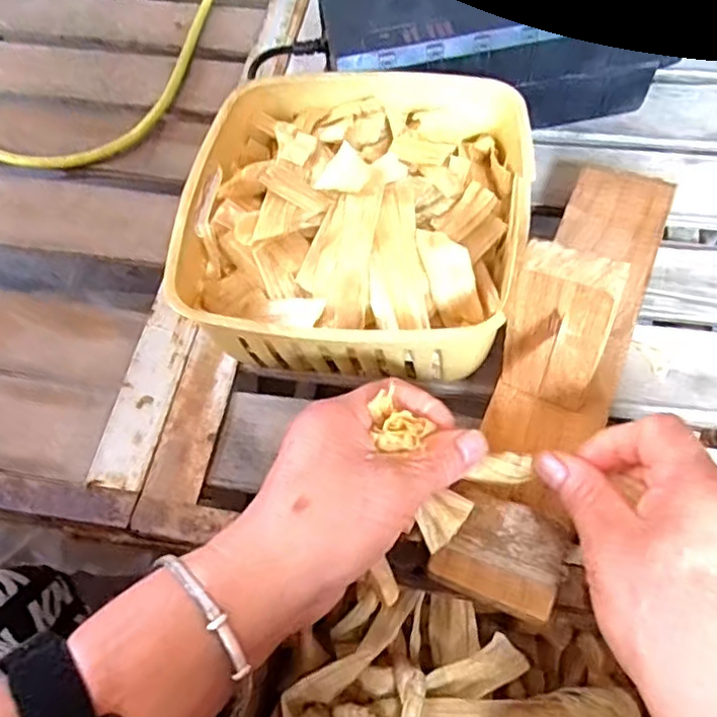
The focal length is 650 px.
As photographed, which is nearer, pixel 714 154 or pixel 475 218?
pixel 475 218

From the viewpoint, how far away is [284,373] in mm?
394

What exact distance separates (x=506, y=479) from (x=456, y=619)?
185 mm

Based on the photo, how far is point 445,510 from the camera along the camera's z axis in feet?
0.984

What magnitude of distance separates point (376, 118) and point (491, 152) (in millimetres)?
73

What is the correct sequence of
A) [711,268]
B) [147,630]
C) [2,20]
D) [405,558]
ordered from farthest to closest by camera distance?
[2,20]
[711,268]
[405,558]
[147,630]

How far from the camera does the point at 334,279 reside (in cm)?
33.8

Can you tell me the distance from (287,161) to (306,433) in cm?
17.3

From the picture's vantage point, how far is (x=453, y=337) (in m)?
0.321

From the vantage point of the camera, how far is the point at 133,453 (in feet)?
1.229

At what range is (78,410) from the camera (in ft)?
1.288

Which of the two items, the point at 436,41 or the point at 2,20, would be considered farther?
the point at 2,20

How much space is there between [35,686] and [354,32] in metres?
0.384

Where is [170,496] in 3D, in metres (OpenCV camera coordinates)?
(-0.104, 0.077, 0.360)

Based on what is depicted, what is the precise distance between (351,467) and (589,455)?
11.0cm

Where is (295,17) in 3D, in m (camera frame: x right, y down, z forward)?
(-0.055, -0.295, 0.562)

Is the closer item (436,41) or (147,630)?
(147,630)

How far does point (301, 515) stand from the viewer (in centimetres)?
25.4

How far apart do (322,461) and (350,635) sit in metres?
0.247

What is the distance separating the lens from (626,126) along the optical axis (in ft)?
1.544

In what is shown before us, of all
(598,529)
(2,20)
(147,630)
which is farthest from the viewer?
(2,20)

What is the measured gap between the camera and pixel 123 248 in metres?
0.451

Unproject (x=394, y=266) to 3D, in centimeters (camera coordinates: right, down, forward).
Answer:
(1.9, -4.8, 33.8)
